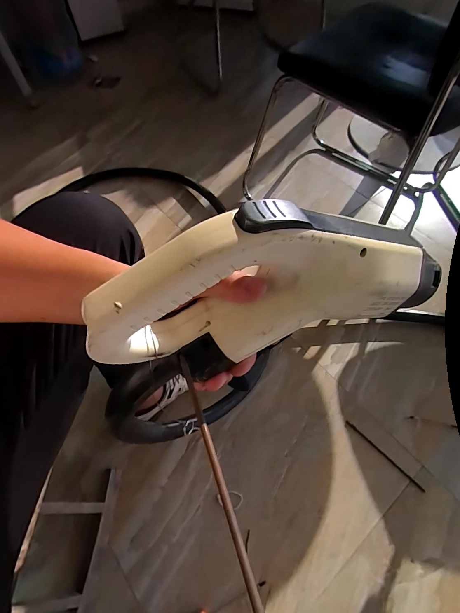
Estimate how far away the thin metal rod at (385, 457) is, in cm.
67.5
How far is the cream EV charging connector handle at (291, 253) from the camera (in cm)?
19.8
